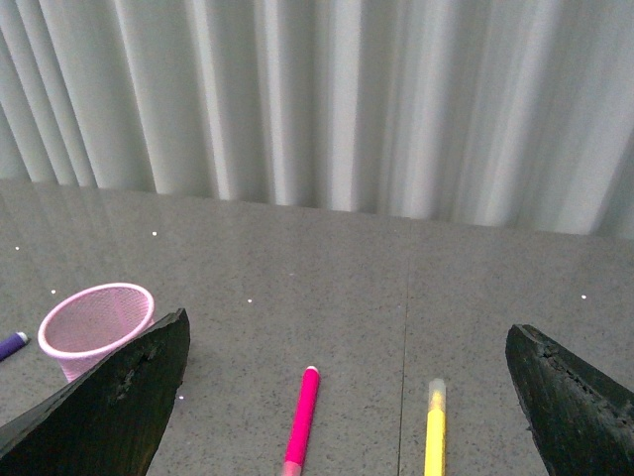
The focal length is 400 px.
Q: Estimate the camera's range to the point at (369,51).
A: 57.8 centimeters
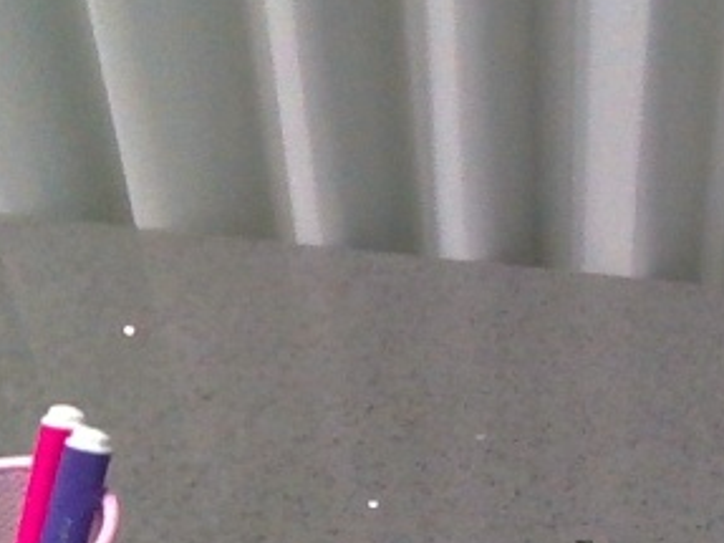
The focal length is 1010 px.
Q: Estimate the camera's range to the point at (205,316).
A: 67.1 centimeters
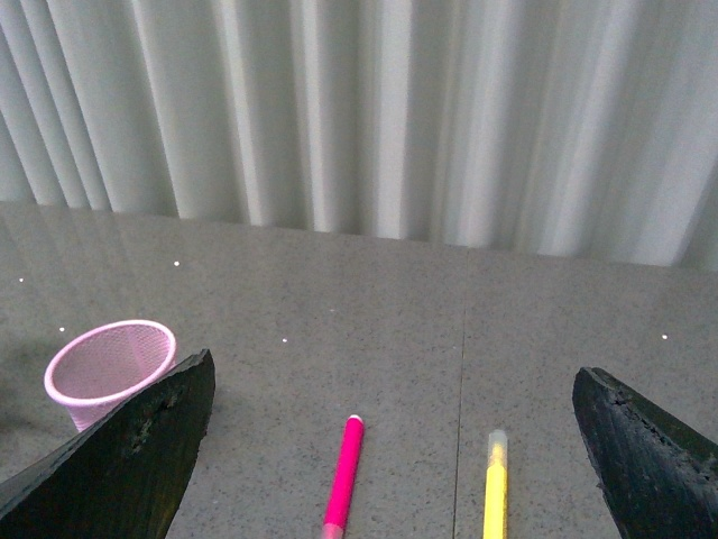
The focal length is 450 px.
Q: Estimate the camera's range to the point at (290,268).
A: 62.4 centimeters
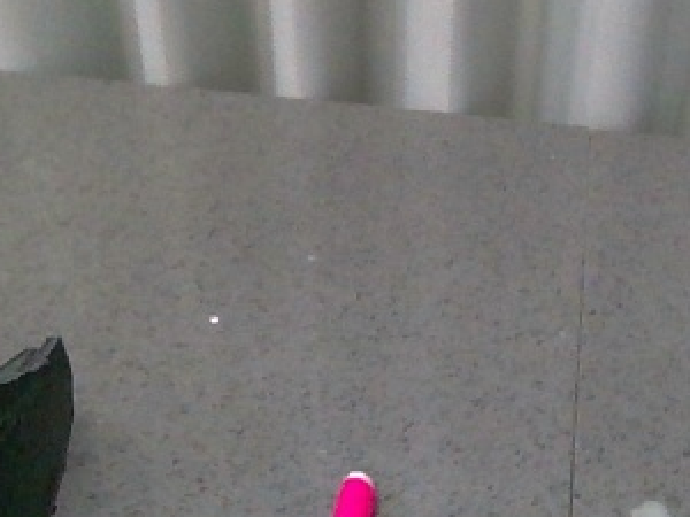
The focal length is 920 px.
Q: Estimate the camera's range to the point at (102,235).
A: 56.5 centimeters
